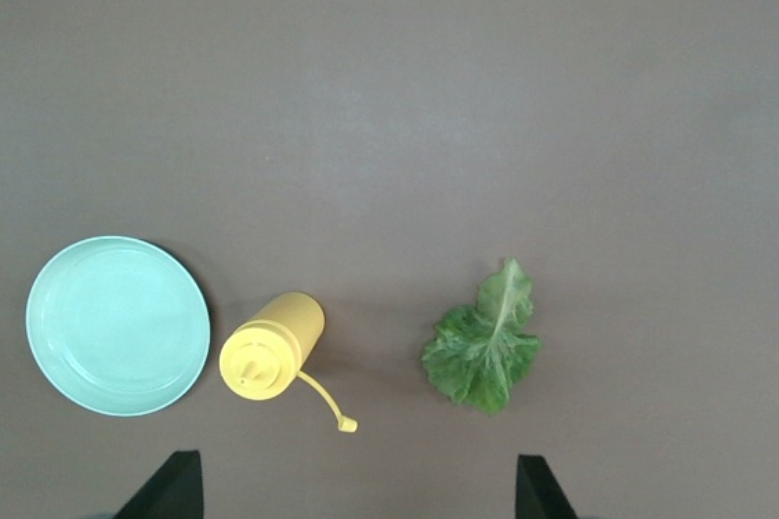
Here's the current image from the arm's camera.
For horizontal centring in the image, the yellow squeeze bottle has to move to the right.
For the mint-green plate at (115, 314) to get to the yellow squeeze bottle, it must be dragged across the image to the right.
